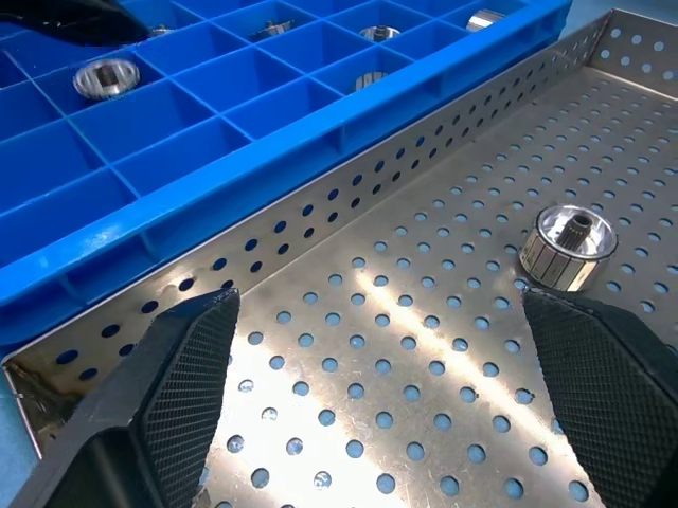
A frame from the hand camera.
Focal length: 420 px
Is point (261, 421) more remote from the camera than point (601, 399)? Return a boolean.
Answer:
True
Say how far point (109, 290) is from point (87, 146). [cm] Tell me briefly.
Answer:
As the crow flies, point (109, 290) to point (87, 146) is 9.0 cm.
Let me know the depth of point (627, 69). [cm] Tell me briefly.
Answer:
Point (627, 69) has a depth from the camera of 33.1 cm.
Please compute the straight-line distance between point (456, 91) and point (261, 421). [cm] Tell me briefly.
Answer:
Between point (456, 91) and point (261, 421), the distance is 22.2 cm.
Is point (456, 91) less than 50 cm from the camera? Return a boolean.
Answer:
True
